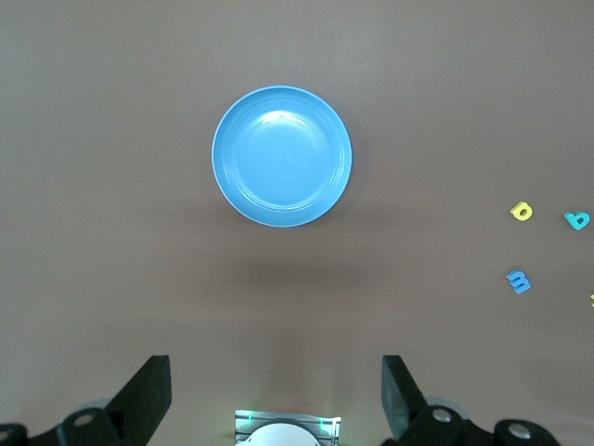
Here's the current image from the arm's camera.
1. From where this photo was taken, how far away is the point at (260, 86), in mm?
roughly 504 mm
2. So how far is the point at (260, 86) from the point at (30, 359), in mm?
roughly 619 mm
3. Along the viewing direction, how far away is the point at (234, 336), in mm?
roughly 611 mm
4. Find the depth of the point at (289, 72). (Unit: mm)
roughly 498 mm
